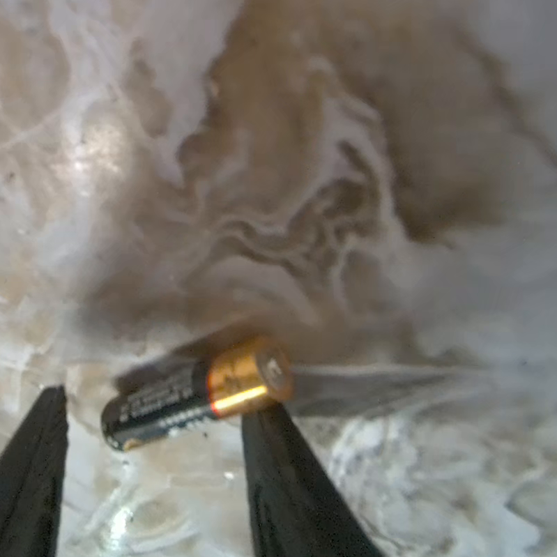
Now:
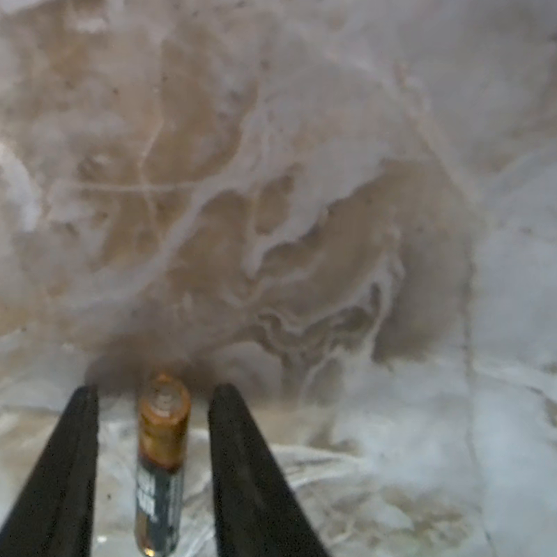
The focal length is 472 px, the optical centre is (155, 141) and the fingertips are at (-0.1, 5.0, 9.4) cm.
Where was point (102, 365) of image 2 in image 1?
[110, 313]
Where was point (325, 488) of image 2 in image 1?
[460, 412]
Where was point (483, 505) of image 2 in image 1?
out of view
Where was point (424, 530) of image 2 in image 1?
out of view
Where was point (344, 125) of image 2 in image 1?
out of view
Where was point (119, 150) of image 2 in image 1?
out of view
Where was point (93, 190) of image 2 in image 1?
out of view
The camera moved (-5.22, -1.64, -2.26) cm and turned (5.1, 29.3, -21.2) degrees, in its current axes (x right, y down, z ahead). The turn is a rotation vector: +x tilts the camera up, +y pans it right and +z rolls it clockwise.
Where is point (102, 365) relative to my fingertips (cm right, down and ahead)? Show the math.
In image 1: (110, 313)
Lens distortion: small
Without the rotation = (110, 313) rotated by (-5.1, -29.3, 21.2) degrees = (-271, 324)
Disparity in x = -271 - 102 = -373 px
Pixels from centre = -271 - 155 = -426 px
Depth = (focal length × move right - pixels from centre × move ahead) / disparity = (472 × (-5.22) - (-426) × (-2.26)) / (-373) = (-2463.84 - 962.76) / (-373) = -3426.6 / (-373) = 9.2 cm
Right of the camera ≈ -1.0 cm
Down from the camera ≈ 4.1 cm
Offset = (right, down, depth) - fingertips = (-1.0, 4.1, 9.2) - (-0.1, 5.0, 9.4) = (-0.9, -0.9, -0.2) cm
Between the fingers? yes
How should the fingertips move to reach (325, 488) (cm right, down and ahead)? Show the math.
In image 1: (460, 412)
Lens distortion: small
Without the rotation = (460, 412) rotated by (-5.1, -29.3, 21.2) degrees = (85, 478)
Disparity in x = 85 - 325 = -240 px
Pixels from centre = 85 - 155 = -70 px
Depth = (focal length × move right - pixels from centre × move ahead) / disparity = (472 × (-5.22) - (-70) × (-2.26)) / (-240) = (-2463.84 - 158.2) / (-240) = -2622.04 / (-240) = 10.9 cm
Right of the camera ≈ 3.9 cm
Down from the camera ≈ 7.5 cm
Offset = (right, down, depth) - fingertips = (3.9, 7.5, 10.9) - (-0.1, 5.0, 9.4) = (4.0, 2.5, 1.5) cm
Between the fingers? no
